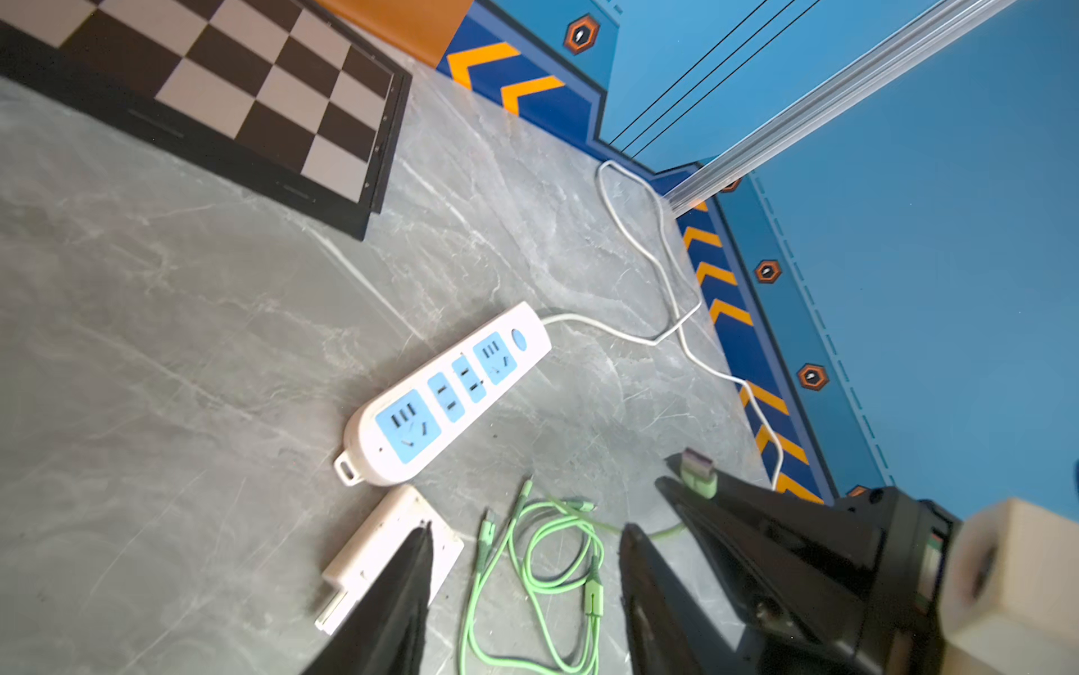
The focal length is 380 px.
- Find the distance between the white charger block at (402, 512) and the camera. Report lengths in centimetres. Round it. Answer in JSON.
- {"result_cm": 22}
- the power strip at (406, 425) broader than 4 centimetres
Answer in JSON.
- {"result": true}
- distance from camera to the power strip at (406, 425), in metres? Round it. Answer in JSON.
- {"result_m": 0.24}
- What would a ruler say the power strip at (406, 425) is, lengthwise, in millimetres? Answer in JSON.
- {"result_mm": 196}
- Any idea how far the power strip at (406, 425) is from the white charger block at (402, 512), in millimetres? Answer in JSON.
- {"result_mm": 47}
